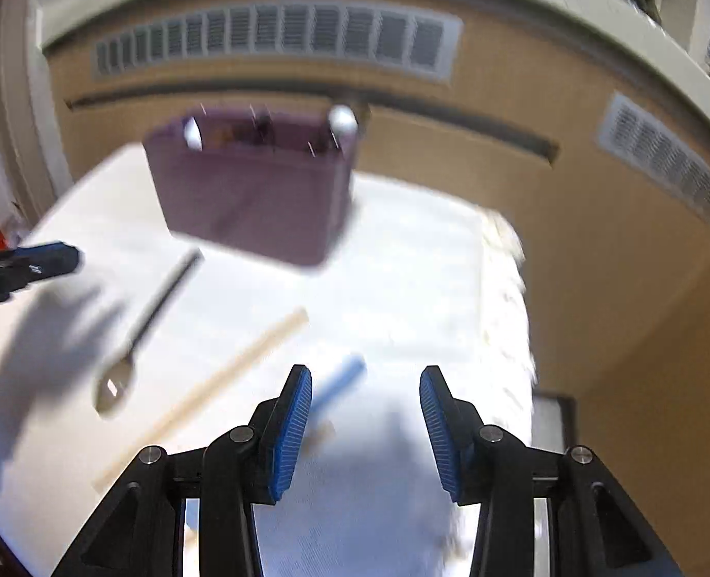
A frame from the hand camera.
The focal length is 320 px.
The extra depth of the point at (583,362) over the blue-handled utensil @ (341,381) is 34 cm.
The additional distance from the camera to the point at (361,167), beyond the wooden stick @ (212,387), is 20 cm.
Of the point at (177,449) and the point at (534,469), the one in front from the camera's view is the point at (534,469).
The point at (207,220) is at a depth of 25 cm.
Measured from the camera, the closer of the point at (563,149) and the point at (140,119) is the point at (563,149).
